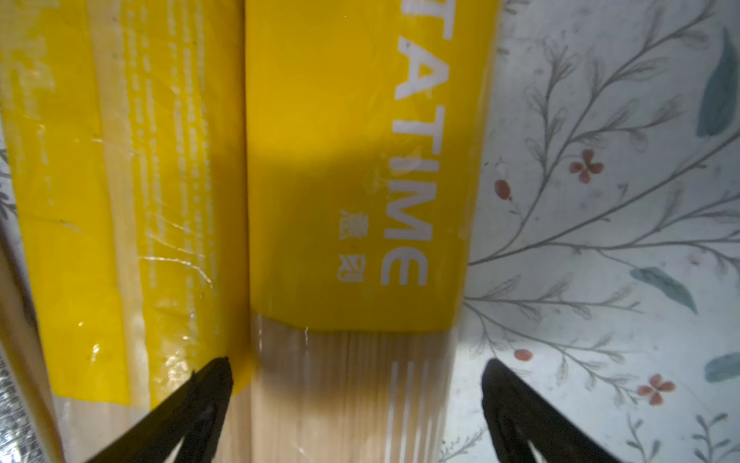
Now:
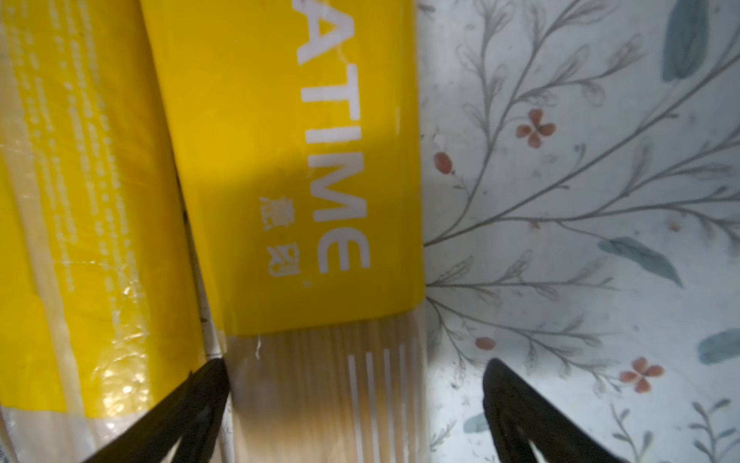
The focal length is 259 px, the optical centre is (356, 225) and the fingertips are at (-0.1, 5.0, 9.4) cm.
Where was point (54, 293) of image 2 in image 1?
[134, 287]
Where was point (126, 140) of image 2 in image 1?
[220, 145]
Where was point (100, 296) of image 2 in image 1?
[179, 293]
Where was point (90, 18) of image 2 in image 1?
[204, 28]
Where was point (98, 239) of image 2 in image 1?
[185, 238]
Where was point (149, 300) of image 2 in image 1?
[223, 299]
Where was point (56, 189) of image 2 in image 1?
[151, 187]
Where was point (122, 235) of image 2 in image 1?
[208, 236]
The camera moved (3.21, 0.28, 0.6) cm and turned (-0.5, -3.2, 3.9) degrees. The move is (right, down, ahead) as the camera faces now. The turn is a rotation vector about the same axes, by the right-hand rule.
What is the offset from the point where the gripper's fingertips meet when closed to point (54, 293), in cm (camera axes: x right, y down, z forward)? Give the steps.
In image 1: (134, 287)
Lens distortion: small
With the camera's turn undone = (134, 287) rotated by (0.5, 3.2, -3.9) degrees = (163, 296)
Disparity in x = 163 − 54 = 109 px
Pixels from centre = 163 − 356 = -193 px
Depth = (focal length × move right − pixels from centre × move ahead) ÷ disparity = (259 × 3.21 − (-193) × 0.6) ÷ 109 = (831.39 − (-115.8)) ÷ 109 = 947.19 ÷ 109 = 8.7 cm
Right of the camera = (x − centre x) × depth ÷ focal length = (54 − 356) × 8.7 ÷ 259 = -10.1 cm
Down from the camera = (y − centre y) × depth ÷ focal length = (293 − 225) × 8.7 ÷ 259 = 2.3 cm
Offset = (right, down, depth) − fingertips = (-10.1, 2.3, 8.7) − (-0.1, 5.0, 9.4) = (-10.0, -2.7, -0.7) cm
Between the fingers? no
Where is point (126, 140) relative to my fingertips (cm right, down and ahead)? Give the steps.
In image 1: (220, 145)
Lens distortion: small
With the camera's turn undone = (220, 145) rotated by (0.5, 3.2, -3.9) degrees = (233, 153)
Disparity in x = 233 − 126 = 107 px
Pixels from centre = 233 − 356 = -123 px
Depth = (focal length × move right − pixels from centre × move ahead) ÷ disparity = (259 × 3.21 − (-123) × 0.6) ÷ 107 = (831.39 − (-73.8)) ÷ 107 = 905.19 ÷ 107 = 8.5 cm
Right of the camera ≈ -7.5 cm
Down from the camera ≈ -2.6 cm
Offset = (right, down, depth) − fingertips = (-7.5, -2.6, 8.5) − (-0.1, 5.0, 9.4) = (-7.4, -7.6, -0.9) cm
Between the fingers? no
